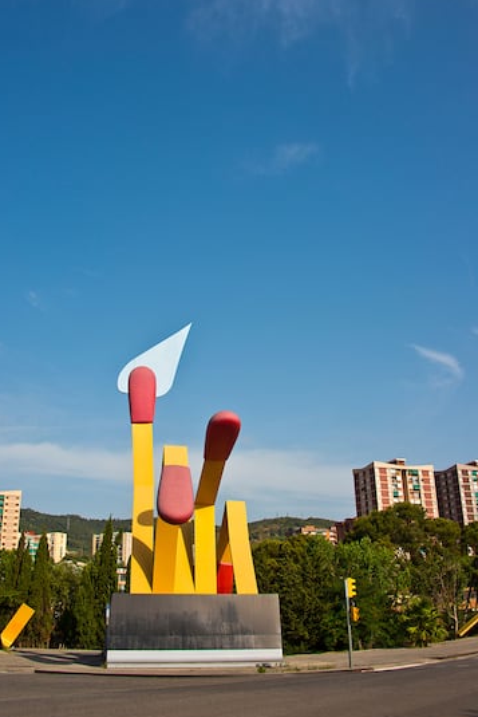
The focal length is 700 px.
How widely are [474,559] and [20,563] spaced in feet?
133

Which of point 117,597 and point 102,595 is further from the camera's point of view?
point 102,595

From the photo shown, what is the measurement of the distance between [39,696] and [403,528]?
2332 inches

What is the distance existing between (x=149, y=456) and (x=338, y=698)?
12.5m

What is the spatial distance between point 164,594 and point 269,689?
7.97 m

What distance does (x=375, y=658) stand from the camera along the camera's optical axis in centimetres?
2789

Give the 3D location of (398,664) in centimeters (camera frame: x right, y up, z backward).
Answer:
(567, -1090, -2519)

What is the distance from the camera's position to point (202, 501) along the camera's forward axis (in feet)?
81.9

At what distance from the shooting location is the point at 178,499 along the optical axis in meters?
20.6

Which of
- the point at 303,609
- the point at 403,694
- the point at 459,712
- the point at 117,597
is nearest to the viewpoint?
the point at 459,712

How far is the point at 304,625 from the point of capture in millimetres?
38680

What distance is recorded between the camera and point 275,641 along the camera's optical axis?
924 inches

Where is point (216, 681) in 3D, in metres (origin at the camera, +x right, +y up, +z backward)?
(-0.60, -8.55, -18.73)

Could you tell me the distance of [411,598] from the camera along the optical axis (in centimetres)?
4492

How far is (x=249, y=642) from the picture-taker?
23169 millimetres

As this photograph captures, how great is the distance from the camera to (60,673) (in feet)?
72.0

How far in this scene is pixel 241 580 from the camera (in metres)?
24.6

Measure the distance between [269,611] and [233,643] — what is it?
1618 millimetres

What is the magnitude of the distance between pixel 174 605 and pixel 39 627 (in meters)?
27.0

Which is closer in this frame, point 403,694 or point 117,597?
point 403,694

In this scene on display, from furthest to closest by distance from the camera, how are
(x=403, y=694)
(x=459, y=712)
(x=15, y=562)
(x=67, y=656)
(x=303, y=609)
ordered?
(x=15, y=562) > (x=303, y=609) > (x=67, y=656) > (x=403, y=694) > (x=459, y=712)

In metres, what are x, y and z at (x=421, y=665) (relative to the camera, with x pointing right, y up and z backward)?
(6.44, -10.87, -25.01)

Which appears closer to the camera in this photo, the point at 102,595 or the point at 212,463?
the point at 212,463
